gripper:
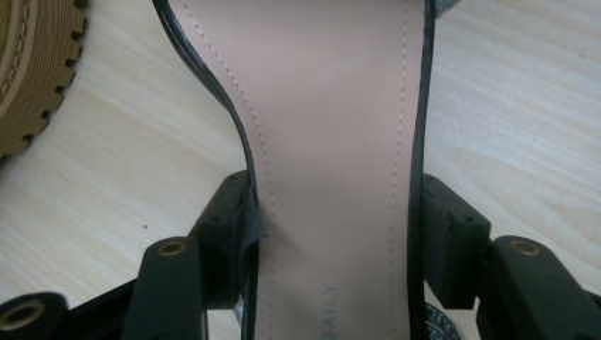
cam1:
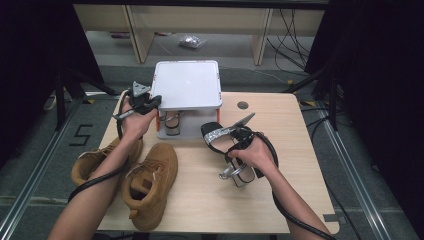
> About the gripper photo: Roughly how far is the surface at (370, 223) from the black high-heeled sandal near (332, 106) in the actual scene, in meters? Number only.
0.032
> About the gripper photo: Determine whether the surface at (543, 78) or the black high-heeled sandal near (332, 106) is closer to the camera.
black high-heeled sandal near (332, 106)
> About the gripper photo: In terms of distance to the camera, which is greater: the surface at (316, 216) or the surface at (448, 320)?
surface at (448, 320)
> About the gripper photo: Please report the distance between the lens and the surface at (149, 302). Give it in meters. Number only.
0.051
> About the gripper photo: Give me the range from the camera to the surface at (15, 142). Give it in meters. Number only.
0.193
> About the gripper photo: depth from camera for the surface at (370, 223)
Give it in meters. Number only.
0.082
